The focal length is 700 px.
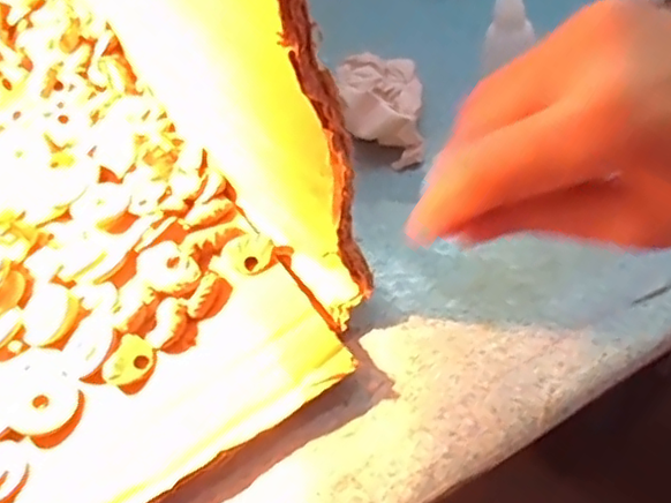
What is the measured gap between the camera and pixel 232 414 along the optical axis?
0.966ft

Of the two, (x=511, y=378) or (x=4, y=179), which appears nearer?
(x=511, y=378)

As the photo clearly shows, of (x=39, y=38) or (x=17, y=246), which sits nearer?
(x=17, y=246)

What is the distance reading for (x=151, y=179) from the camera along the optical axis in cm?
37.7

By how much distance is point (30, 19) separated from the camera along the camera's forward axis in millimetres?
461

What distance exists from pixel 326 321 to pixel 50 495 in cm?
12.9

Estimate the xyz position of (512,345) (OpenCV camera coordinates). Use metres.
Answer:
(0.077, 0.041, 0.297)

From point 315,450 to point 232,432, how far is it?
0.112 ft

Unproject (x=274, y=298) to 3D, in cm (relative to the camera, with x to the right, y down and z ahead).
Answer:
(-2.7, 2.1, 32.3)

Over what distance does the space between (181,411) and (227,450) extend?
1.33 inches

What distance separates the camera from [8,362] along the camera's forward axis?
0.321 m

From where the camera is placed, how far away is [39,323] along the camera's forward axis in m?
0.328

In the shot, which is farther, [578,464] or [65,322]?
[578,464]

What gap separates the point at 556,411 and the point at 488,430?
29mm

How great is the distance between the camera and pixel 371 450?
280 mm

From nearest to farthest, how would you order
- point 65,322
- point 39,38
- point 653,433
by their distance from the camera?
point 65,322 < point 39,38 < point 653,433

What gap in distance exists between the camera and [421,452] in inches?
10.79

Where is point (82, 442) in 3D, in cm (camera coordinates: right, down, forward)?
(-10.4, 7.9, 29.9)

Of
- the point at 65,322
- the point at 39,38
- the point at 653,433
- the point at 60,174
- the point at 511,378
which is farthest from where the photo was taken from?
the point at 653,433

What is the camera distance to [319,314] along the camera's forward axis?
314 mm

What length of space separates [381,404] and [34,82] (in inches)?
11.10

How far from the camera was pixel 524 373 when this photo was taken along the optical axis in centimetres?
28.7

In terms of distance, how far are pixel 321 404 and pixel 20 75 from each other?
272mm
